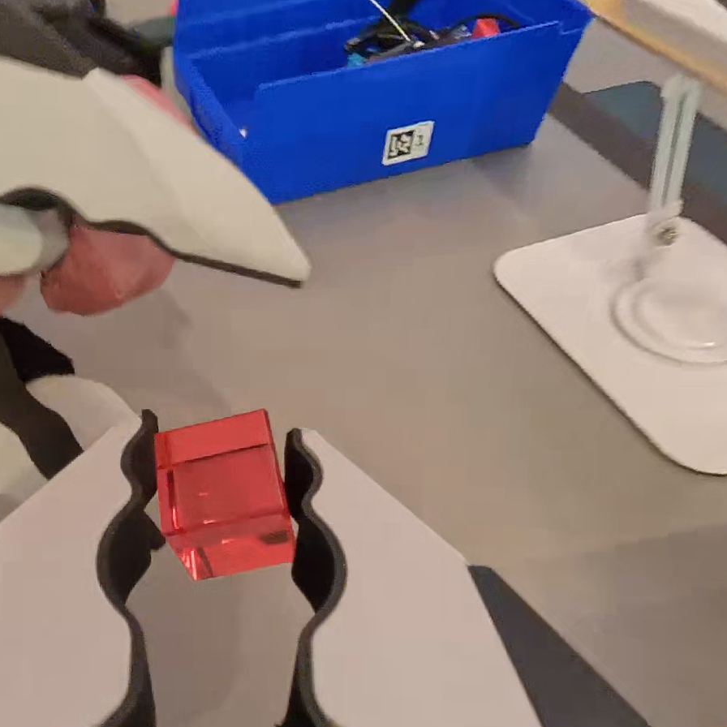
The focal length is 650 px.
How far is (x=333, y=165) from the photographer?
59.7 cm

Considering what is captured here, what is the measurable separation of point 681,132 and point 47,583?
1.647 ft

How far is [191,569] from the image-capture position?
0.416 feet

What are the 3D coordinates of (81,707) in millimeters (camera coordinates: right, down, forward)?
(-30, 37, 60)

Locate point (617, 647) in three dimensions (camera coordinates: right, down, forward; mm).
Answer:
(121, 144, 337)

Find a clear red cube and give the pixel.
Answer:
[222, 492]

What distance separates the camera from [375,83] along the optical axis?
560 mm

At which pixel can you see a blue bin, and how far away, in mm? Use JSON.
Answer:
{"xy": [364, 113], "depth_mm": 574}

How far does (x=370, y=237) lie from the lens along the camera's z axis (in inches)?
22.60

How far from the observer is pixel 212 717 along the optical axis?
0.915 feet

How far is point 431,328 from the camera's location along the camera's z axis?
501 millimetres

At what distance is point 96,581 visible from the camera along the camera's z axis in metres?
0.08

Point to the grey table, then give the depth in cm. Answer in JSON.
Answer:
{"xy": [449, 390], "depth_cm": 45.6}

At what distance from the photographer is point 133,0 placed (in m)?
0.94
